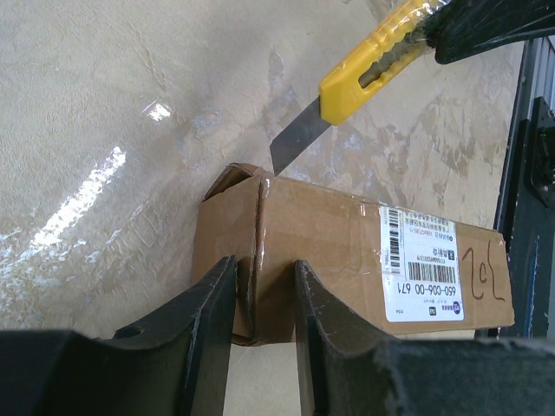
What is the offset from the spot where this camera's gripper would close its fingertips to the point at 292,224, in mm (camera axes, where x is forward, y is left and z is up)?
(2, -12, 19)

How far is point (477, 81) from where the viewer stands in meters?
0.462

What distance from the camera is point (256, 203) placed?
144 millimetres

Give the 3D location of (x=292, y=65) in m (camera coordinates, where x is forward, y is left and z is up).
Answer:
(0.263, -0.007, 0.114)

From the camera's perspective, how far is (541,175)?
0.499 metres

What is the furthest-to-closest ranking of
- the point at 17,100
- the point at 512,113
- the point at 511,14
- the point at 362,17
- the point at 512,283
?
the point at 512,113
the point at 512,283
the point at 362,17
the point at 17,100
the point at 511,14

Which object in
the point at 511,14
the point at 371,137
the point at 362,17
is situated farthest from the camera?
the point at 362,17

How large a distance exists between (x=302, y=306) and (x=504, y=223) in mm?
446

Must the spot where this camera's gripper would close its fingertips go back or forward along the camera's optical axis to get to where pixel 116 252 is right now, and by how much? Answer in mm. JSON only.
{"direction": "forward", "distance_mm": 24}

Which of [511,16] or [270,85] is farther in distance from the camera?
[270,85]

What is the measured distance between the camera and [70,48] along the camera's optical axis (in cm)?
17.4

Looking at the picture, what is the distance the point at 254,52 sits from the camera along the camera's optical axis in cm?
24.3

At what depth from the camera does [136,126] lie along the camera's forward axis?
187 millimetres

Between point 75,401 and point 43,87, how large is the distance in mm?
180

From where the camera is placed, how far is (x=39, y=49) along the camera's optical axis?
0.544 ft

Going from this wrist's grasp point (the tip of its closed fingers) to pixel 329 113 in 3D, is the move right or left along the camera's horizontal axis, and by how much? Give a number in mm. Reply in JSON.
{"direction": "right", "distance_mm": 26}

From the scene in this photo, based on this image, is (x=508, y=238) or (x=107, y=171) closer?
(x=107, y=171)

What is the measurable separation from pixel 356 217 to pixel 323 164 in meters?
0.100

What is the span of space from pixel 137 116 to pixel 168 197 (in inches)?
1.90

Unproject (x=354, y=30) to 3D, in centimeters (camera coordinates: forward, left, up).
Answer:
(31.7, -6.7, 17.0)

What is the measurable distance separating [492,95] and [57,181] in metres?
0.543

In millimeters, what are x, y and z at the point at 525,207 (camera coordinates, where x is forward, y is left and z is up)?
(474, -343, 5)

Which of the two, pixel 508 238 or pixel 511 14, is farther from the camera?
pixel 508 238

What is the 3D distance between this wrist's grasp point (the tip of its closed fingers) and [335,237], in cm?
3.9

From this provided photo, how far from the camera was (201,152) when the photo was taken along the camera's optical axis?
0.682 feet

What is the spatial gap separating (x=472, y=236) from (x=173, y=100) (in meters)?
0.217

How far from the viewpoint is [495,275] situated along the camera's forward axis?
24.3 cm
